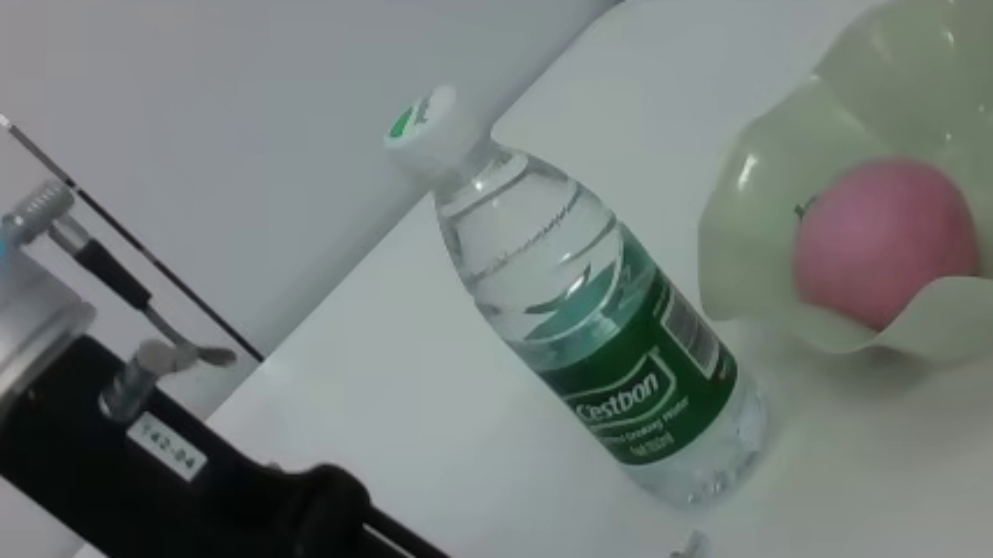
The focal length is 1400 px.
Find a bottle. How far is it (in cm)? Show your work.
Location: (554, 270)
Opposite edges: (407, 109), (741, 480)
Span in the image = √((741 − 407)² + (480 − 109)²) = 499 px
Actual span ≈ 18.1 cm
Distance = focal length × actual span / span in the image = 1400 × 18.1 / 499 = 50.8 cm
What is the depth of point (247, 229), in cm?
93.7
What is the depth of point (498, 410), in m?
0.675
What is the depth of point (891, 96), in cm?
58.5
